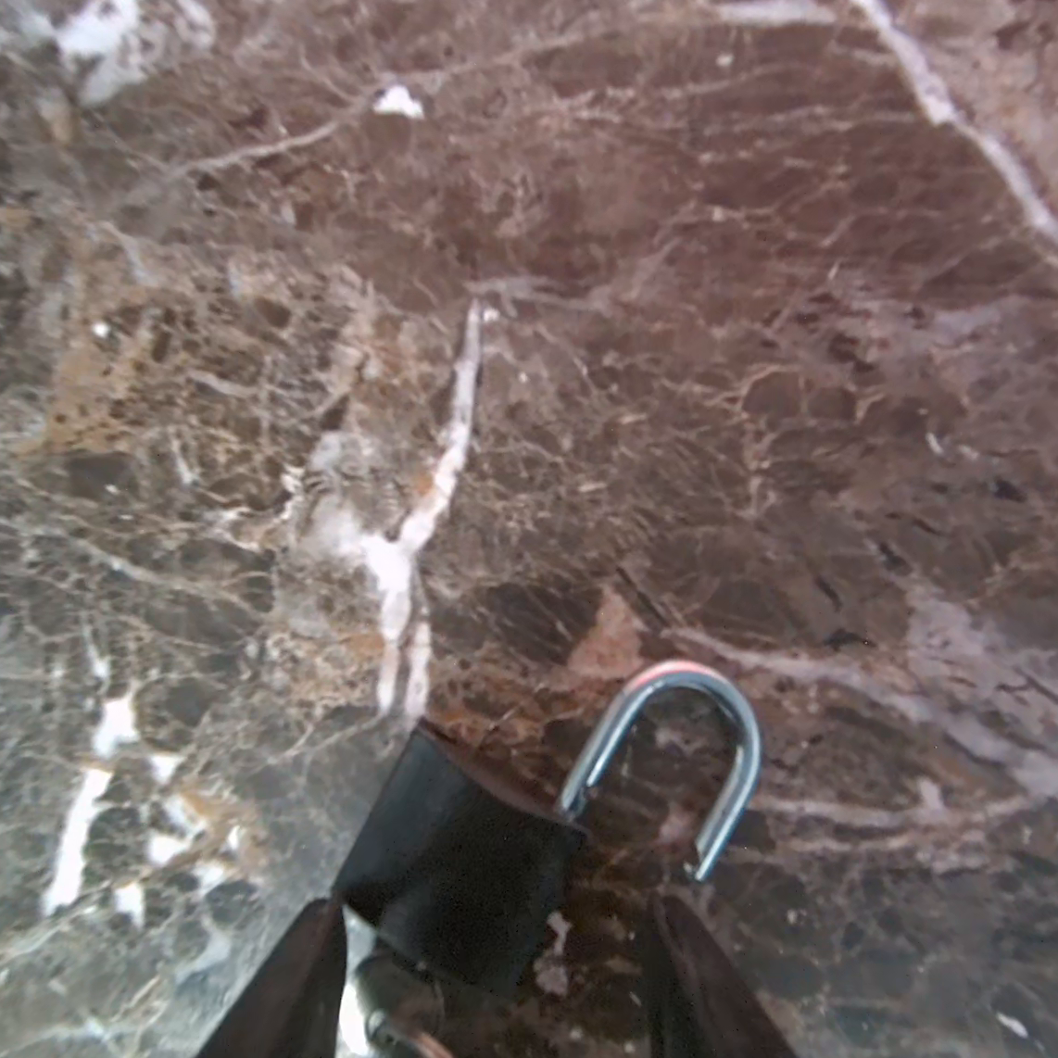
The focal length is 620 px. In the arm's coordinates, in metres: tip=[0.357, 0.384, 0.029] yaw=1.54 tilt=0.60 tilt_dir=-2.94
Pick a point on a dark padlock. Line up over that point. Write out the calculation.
Dark padlock: pixel (461, 850)
Going straight down, the gripper lands at: (481, 933)
Offset right in the image ≈ -0.002 m
Offset up in the image ≈ 0.012 m
Image right, in the arm's axes = (cos(yaw), sin(yaw)) = (cos(1.54), sin(1.54)) = (0.031, 1.000)
Image up, in the arm's axes = (-sin(yaw), cos(yaw)) = (-1.000, 0.031)
Move = offset right * image right + offset up * image up = -0.002 * (0.031, 1.000) + 0.012 * (-1.000, 0.031) = (-0.012, -0.002) m
Target = tip + move = (0.357, 0.384) + (-0.012, -0.002) = (0.345, 0.382) m
Distance to move = sqrt((-0.012)^2 + (-0.002)^2) = 0.012 m
Lined up already (within 0.02 m)? 0.012 < 0.02, so yes
